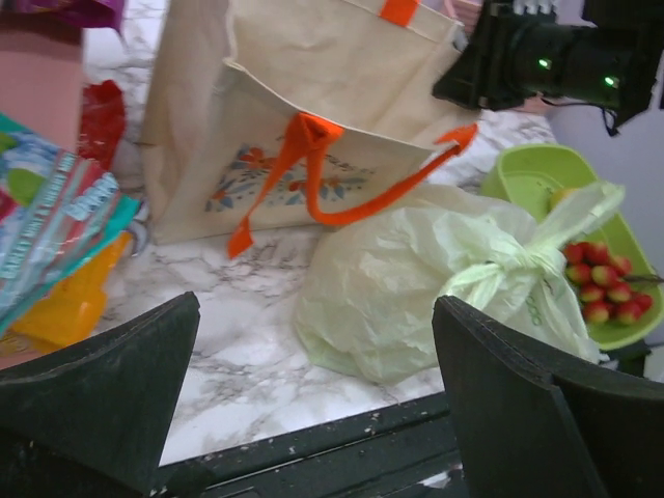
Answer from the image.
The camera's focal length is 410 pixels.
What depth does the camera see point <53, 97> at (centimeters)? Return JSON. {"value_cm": 28.2}
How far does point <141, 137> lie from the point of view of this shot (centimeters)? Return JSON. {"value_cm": 48.4}
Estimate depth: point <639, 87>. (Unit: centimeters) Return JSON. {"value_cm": 30.7}
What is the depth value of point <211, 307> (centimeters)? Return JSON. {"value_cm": 46.3}
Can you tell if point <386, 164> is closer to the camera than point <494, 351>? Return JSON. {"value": false}
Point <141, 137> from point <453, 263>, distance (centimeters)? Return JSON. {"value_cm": 38.9}
